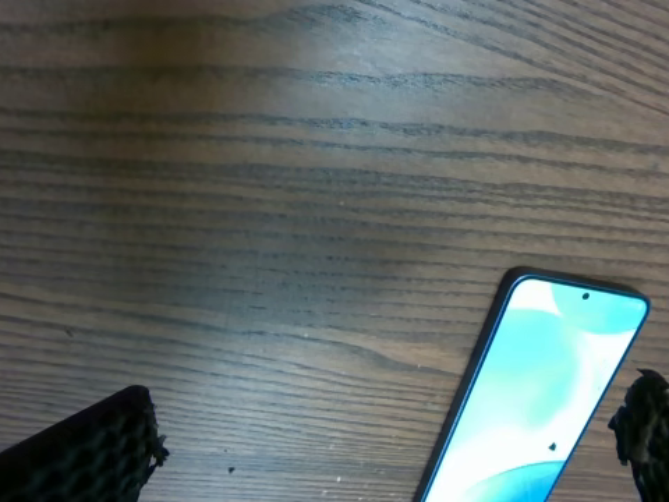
**Question:** Given 10 cm, is the point at (9, 25) nearer the camera than that?
a) Yes
b) No
**Answer:** b)

**Question:** Which lies at a shorter distance from the camera: the point at (537, 324) or the point at (179, 140)?
a) the point at (179, 140)
b) the point at (537, 324)
**Answer:** a)

**Question:** Check: the point at (439, 141) nearer than 30 cm to camera?
a) Yes
b) No
**Answer:** a)

